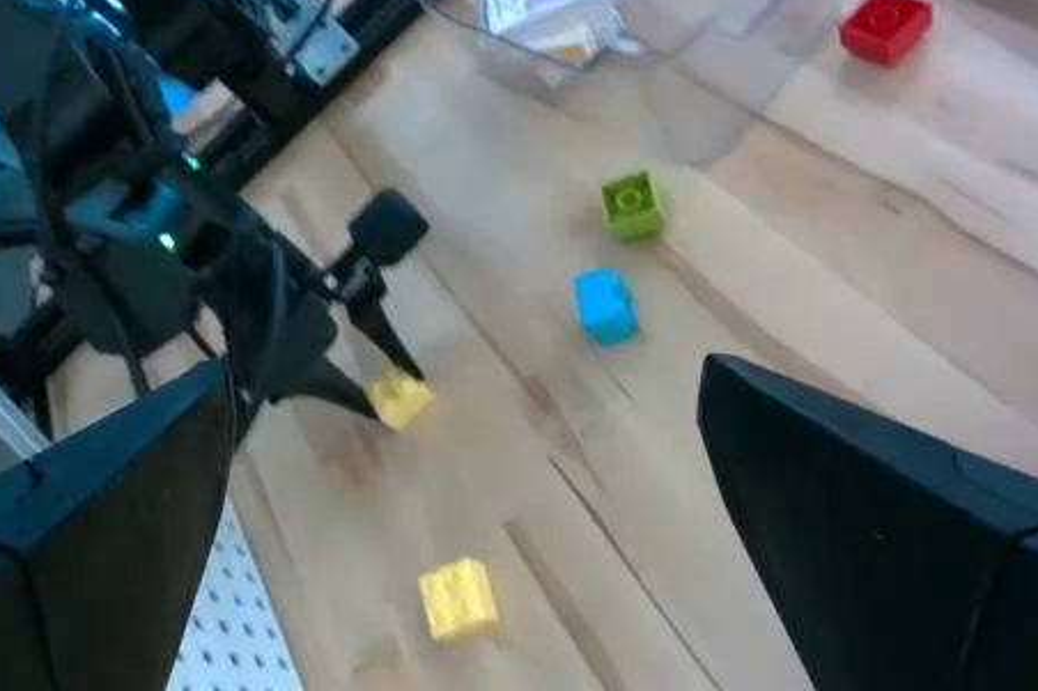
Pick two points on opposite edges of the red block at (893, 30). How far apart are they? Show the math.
Real size ≈ 3.7 cm
Opposite edges: (864, 1), (911, 48)
Size in the image = √((911 − 864)² + (48 − 1)²) = 66 px
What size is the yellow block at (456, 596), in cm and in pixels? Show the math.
Real size ≈ 3.4 cm
Opposite edges: (448, 565), (467, 633)
Size in the image = √((467 − 448)² + (633 − 565)²) = 71 px
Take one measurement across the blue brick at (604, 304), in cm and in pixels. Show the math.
Real size ≈ 4.2 cm
Opposite edges: (595, 269), (614, 343)
Size in the image = √((614 − 595)² + (343 − 269)²) = 76 px
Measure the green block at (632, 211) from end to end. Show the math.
Real size ≈ 3.8 cm
Opposite edges: (622, 179), (642, 238)
Size in the image = √((642 − 622)² + (238 − 179)²) = 62 px
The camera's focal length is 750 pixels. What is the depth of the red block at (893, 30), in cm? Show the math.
Distance from the camera = focal length × real size / size in the image = 750 × 3.7 / 66 = 42.0 cm
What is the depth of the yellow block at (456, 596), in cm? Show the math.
Distance from the camera = focal length × real size / size in the image = 750 × 3.4 / 71 = 35.9 cm
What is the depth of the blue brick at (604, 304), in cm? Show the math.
Distance from the camera = focal length × real size / size in the image = 750 × 4.2 / 76 = 41.4 cm
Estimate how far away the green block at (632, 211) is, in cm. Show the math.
Distance from the camera = focal length × real size / size in the image = 750 × 3.8 / 62 = 46.0 cm
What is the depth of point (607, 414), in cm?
41.1
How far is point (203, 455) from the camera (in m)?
0.09
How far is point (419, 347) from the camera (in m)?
0.50
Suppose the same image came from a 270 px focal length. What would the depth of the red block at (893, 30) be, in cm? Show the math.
Distance from the camera = focal length × real size / size in the image = 270 × 3.7 / 66 = 15.1 cm
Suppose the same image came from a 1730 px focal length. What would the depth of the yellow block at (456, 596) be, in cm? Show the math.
Distance from the camera = focal length × real size / size in the image = 1730 × 3.4 / 71 = 82.8 cm
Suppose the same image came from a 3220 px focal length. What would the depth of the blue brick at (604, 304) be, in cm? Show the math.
Distance from the camera = focal length × real size / size in the image = 3220 × 4.2 / 76 = 177.9 cm
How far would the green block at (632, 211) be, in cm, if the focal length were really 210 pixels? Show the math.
Distance from the camera = focal length × real size / size in the image = 210 × 3.8 / 62 = 12.9 cm
